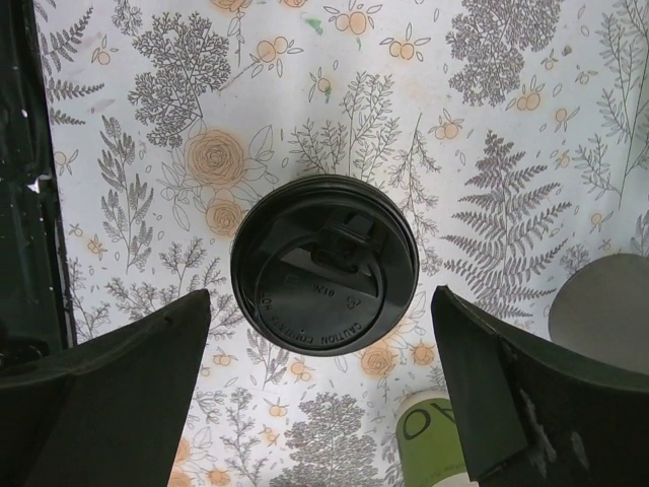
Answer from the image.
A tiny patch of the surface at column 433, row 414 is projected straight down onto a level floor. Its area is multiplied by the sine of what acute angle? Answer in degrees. 6
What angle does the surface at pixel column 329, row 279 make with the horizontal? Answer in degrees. 2
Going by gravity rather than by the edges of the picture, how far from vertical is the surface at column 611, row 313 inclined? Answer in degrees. 1
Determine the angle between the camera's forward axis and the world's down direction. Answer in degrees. 19
